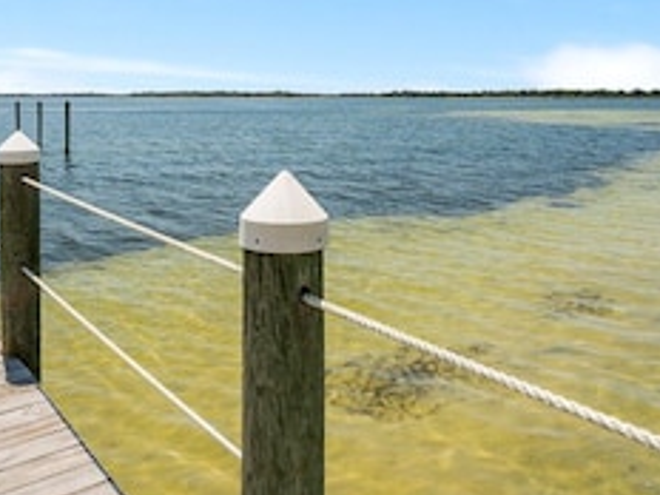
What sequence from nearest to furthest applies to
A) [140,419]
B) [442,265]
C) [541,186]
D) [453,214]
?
[140,419]
[442,265]
[453,214]
[541,186]

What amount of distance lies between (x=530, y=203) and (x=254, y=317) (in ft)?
58.0

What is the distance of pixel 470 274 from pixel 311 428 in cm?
951

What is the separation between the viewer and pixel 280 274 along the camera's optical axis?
101 inches

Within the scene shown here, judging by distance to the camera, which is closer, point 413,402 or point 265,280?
point 265,280

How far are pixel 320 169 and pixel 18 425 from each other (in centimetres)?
2330

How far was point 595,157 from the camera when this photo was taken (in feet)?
108

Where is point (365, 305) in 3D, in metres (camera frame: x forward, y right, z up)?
(10.04, 0.42, -0.65)

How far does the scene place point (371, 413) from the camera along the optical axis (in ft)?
23.4

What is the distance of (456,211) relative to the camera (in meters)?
18.0

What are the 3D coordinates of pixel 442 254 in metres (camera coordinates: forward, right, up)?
(13.34, 1.80, -0.05)

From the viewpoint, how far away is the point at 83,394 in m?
7.63

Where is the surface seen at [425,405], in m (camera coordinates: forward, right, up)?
(7.32, 0.81, -1.30)

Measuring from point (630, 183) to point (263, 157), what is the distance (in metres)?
14.6

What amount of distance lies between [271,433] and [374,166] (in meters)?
26.6

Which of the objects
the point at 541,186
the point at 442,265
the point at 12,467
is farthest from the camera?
the point at 541,186

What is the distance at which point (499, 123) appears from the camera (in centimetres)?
6761

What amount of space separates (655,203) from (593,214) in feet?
8.85

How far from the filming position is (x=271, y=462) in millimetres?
2695

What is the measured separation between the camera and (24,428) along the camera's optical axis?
4469mm

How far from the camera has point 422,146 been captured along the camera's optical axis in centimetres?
3962

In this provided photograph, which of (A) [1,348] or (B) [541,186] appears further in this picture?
(B) [541,186]

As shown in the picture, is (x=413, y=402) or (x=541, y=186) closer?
(x=413, y=402)
